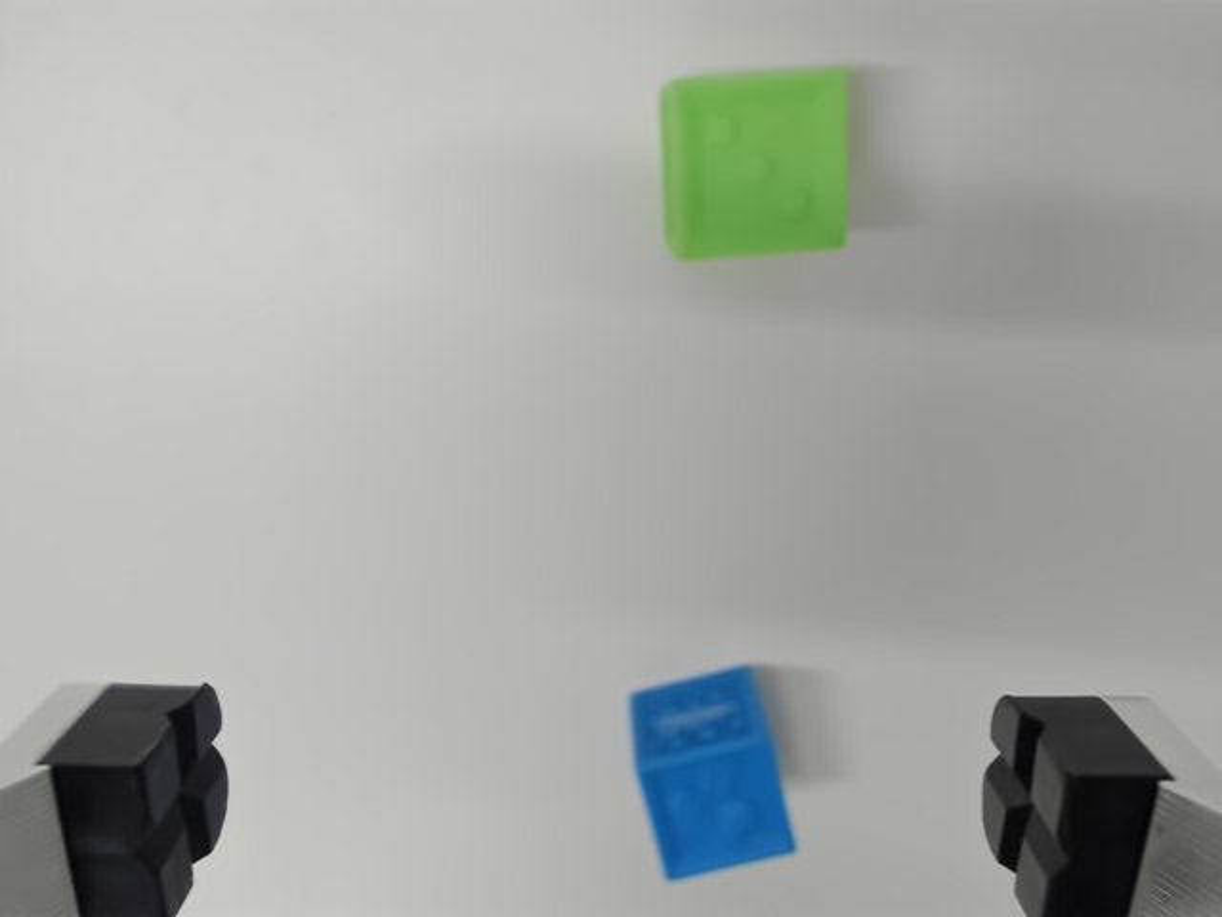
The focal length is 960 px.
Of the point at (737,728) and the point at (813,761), the point at (813,761) is lower.
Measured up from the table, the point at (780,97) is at 5 cm.
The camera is 37 cm above the table.
